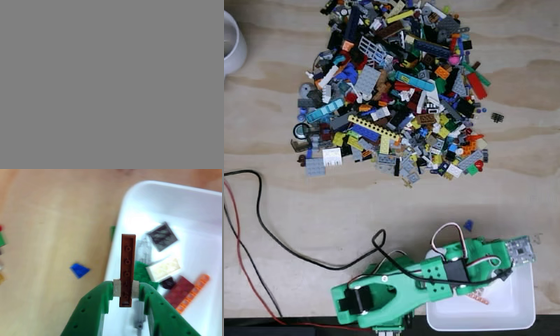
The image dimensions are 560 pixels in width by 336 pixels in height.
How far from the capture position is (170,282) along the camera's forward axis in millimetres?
234

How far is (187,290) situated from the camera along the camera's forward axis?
0.764 feet

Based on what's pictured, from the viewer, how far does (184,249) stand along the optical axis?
244 mm

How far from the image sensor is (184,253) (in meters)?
0.24

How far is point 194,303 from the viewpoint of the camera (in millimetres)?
241

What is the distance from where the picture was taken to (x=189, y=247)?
0.800 ft
